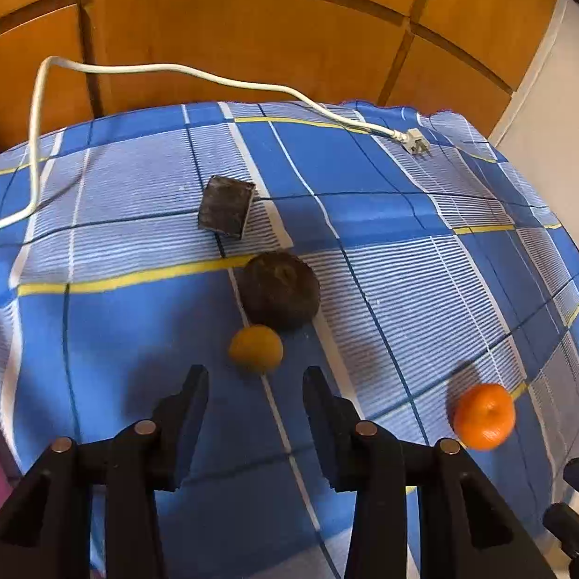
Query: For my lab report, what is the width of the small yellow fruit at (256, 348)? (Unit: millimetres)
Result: The small yellow fruit at (256, 348) is approximately 24 millimetres in width.
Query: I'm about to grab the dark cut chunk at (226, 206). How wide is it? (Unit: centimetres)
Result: The span of the dark cut chunk at (226, 206) from edge to edge is 2.7 centimetres.
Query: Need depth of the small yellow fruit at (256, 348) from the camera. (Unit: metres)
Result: In this image, the depth of the small yellow fruit at (256, 348) is roughly 0.126 metres.
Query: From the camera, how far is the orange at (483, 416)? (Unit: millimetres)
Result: In this image, the depth of the orange at (483, 416) is roughly 111 millimetres.
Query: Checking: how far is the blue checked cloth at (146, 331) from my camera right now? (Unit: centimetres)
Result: Measured from the camera, the blue checked cloth at (146, 331) is 13.9 centimetres away.
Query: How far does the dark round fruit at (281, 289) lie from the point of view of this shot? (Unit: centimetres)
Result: The dark round fruit at (281, 289) lies at roughly 14.0 centimetres from the camera.
